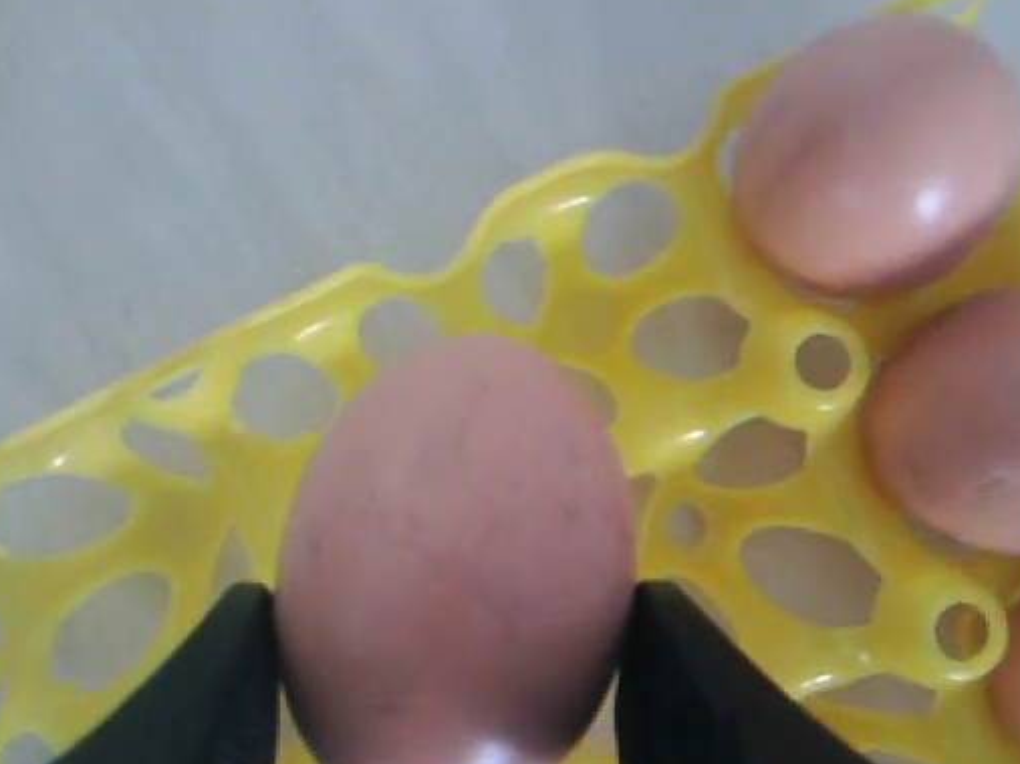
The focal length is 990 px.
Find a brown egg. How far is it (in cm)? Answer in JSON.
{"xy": [879, 150], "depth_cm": 15.1}
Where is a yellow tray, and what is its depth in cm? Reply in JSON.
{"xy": [15, 593], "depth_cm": 21.1}
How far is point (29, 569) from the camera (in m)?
0.211
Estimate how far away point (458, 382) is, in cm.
11.3
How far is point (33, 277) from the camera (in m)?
0.215
